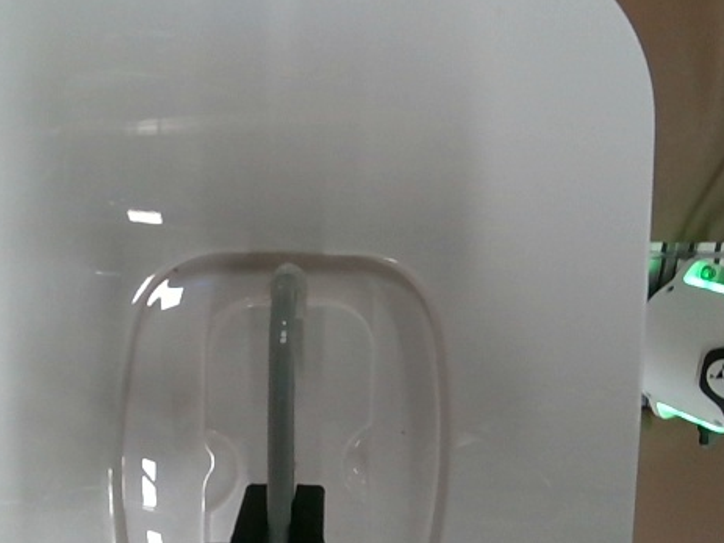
farther target (pixel column 537, row 539, pixel column 154, row 13) - pixel column 537, row 539
farther target (pixel column 698, row 521, pixel column 466, row 489) - pixel column 698, row 521
lens-to-pixel column 202, row 370 distance - 0.194 metres
